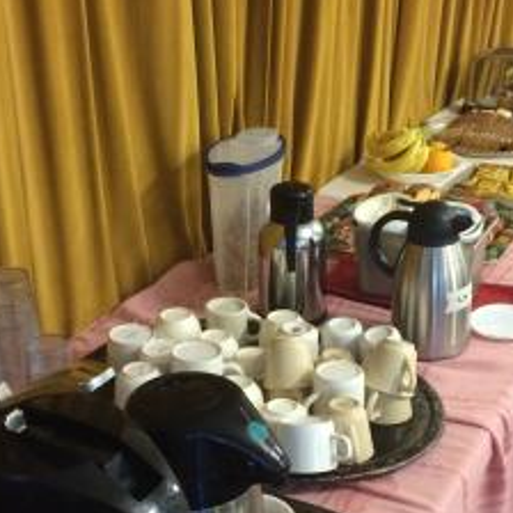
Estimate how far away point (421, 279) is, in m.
1.126
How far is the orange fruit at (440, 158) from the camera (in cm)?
170.0
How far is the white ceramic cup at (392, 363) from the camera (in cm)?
99.5
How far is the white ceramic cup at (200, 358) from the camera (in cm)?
97.8
